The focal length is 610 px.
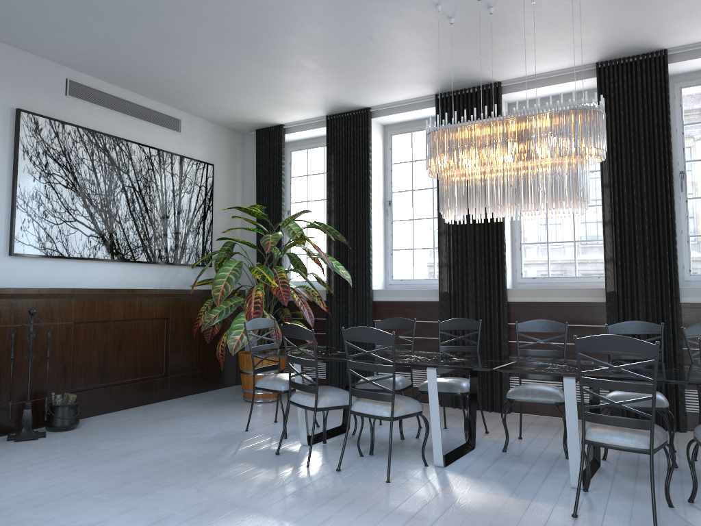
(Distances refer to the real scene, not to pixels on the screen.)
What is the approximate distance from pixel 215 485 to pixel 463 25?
3839 mm

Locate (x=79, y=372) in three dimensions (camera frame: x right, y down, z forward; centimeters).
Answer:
(-257, 126, 573)

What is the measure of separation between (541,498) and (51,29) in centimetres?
496

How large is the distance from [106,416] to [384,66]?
14.0ft

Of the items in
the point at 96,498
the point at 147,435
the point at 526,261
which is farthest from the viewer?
the point at 526,261

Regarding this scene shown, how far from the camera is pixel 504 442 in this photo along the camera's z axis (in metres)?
4.75

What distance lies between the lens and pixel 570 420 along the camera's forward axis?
11.8 ft

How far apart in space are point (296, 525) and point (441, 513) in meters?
0.77

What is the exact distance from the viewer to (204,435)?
5.00 meters

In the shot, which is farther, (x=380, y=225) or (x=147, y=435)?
(x=380, y=225)

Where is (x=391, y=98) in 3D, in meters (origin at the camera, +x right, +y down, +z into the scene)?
(0.45, -1.54, 6.70)

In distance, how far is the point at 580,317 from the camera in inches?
223

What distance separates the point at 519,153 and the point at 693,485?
2.19 metres

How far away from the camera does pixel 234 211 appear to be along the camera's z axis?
793 centimetres

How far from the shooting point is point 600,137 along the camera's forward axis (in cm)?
390

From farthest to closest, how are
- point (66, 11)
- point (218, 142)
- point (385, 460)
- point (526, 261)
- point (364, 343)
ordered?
point (218, 142), point (364, 343), point (526, 261), point (66, 11), point (385, 460)

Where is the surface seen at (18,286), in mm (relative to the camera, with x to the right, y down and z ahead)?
(-2855, 413, 5221)

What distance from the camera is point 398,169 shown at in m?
7.25

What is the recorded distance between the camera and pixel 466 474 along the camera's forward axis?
393cm

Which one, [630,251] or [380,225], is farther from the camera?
[380,225]

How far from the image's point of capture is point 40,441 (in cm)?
483

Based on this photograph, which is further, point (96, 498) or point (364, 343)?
point (364, 343)

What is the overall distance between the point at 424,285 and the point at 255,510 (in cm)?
400
